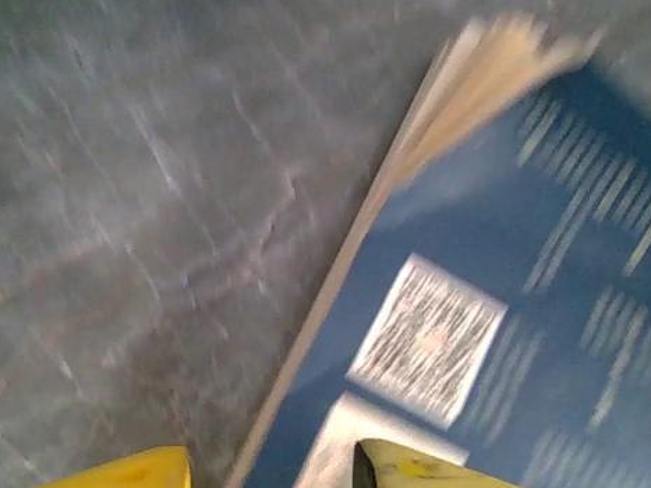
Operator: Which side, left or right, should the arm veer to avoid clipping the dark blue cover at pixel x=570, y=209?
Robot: left
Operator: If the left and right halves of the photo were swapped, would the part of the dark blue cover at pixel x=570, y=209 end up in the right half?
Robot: no
